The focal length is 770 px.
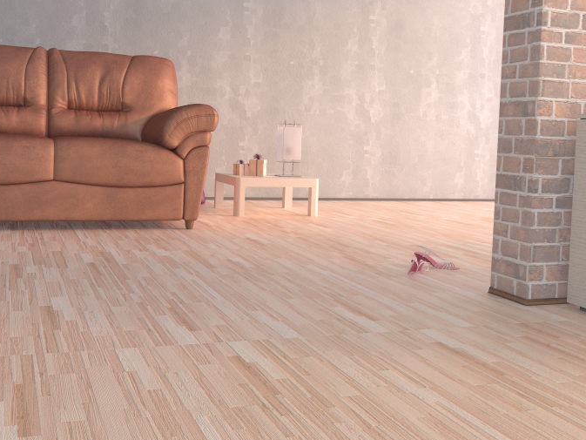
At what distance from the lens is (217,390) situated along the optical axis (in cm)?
156

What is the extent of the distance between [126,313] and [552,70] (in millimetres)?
1490

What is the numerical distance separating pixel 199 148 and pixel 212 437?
2782mm

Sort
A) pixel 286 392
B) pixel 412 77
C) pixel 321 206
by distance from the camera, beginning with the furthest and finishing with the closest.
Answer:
1. pixel 412 77
2. pixel 321 206
3. pixel 286 392

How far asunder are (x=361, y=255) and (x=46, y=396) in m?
2.03

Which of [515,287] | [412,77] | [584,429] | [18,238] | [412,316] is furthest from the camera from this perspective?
[412,77]

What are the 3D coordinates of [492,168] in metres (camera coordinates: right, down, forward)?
(1.73, -0.45, 6.67)

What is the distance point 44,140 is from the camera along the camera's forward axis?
3.75 metres

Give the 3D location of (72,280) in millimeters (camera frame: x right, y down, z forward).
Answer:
(-731, 201, 2595)

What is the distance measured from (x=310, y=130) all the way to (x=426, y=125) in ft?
3.41

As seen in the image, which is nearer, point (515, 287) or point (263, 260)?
point (515, 287)

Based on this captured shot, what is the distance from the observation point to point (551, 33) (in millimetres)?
2380

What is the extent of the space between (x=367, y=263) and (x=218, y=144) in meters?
2.87

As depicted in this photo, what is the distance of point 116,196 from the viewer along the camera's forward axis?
12.7 ft

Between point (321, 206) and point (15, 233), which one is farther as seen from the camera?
point (321, 206)

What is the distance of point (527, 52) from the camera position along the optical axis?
2.43 meters

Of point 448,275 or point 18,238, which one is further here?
point 18,238

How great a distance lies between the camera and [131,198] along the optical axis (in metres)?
3.89

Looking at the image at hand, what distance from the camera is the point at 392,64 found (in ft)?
20.4

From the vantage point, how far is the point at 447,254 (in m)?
3.48

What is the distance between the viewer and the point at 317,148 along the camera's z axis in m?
6.08

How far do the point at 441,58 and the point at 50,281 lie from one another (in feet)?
15.1

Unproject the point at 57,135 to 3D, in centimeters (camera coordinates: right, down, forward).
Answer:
(-131, -47, 431)
